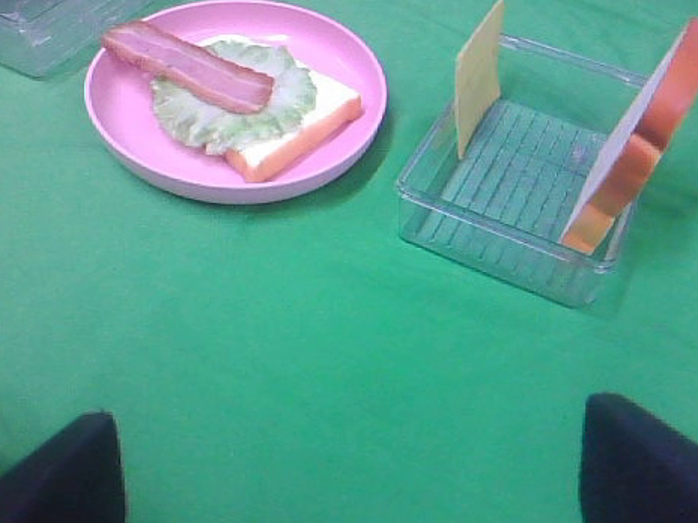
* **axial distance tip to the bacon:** 42 cm
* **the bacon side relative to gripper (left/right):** left
